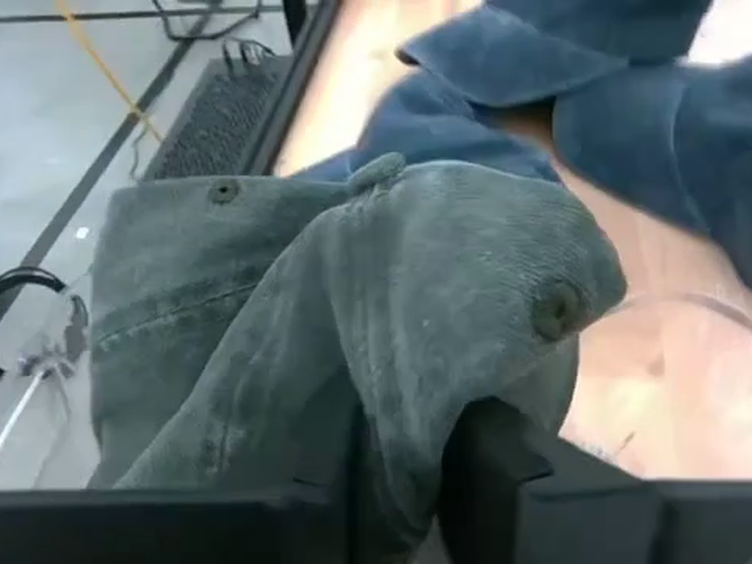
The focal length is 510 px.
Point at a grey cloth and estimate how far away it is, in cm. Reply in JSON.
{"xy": [412, 282], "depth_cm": 8.9}
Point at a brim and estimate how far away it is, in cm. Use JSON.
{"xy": [614, 116], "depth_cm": 33.7}
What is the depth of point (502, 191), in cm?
9.5
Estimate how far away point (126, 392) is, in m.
0.12
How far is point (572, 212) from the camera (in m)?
0.09
